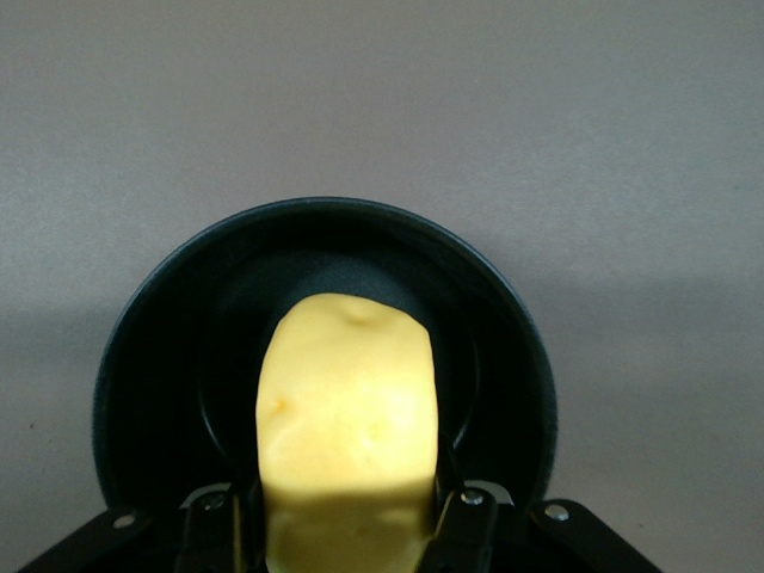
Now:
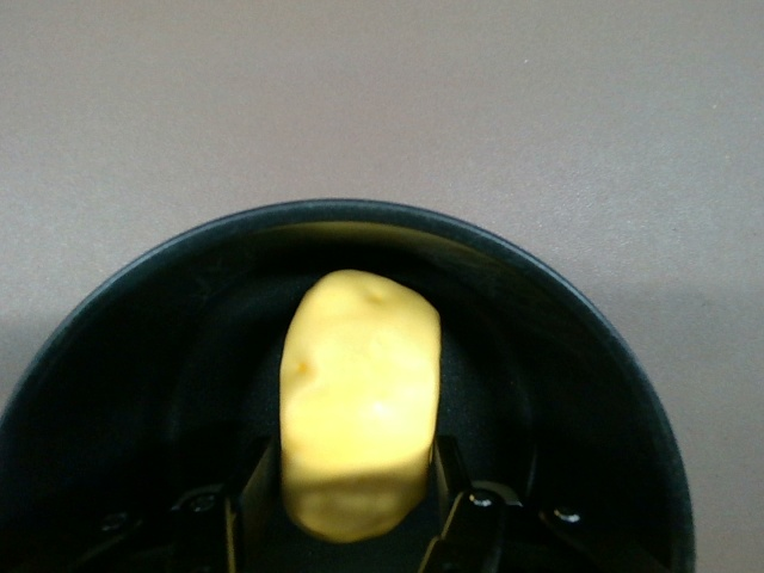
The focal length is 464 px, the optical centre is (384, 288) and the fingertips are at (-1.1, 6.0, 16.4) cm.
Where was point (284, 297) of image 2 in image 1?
[281, 273]
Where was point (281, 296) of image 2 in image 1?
[278, 272]
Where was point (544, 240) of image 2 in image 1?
[489, 222]
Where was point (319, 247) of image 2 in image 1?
[311, 228]
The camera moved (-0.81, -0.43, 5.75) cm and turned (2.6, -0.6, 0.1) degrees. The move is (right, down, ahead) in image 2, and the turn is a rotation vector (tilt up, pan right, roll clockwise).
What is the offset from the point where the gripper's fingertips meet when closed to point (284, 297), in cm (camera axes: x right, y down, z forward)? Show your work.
Same point in image 1: (281, 273)
Lens distortion: small
Without the rotation = (281, 273) rotated by (-2.6, 0.6, -0.1) degrees = (286, 294)
Disparity in y = 294 - 297 = -3 px, too small to triangulate
Depth ≈ 17.6 cm
Right of the camera = (x - centre x) · depth / focal length = (284 - 384) · 17.6 / 464 = -3.8 cm
Down from the camera = (y - centre y) · depth / focal length = (297 - 288) · 17.6 / 464 = 0.3 cm
From the fingertips = (right, down, depth) - fingertips = (-3.8, 0.3, 17.6) - (-1.1, 6.0, 16.4) = (-2.7, -5.7, 1.2) cm
Would closing now pinch that exact spot? no
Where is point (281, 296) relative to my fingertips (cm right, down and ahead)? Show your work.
Same point in image 1: (278, 272)
Lens distortion: small
Without the rotation = (278, 272) rotated by (-2.6, 0.6, -0.1) degrees = (283, 293)
Disparity in y = 293 - 296 = -3 px, too small to triangulate
Depth ≈ 17.6 cm
Right of the camera = (x - centre x) · depth / focal length = (281 - 384) · 17.6 / 464 = -3.9 cm
Down from the camera = (y - centre y) · depth / focal length = (296 - 288) · 17.6 / 464 = 0.3 cm
From the fingertips = (right, down, depth) - fingertips = (-3.9, 0.3, 17.6) - (-1.1, 6.0, 16.4) = (-2.8, -5.7, 1.2) cm
Would closing now pinch that exact spot? no
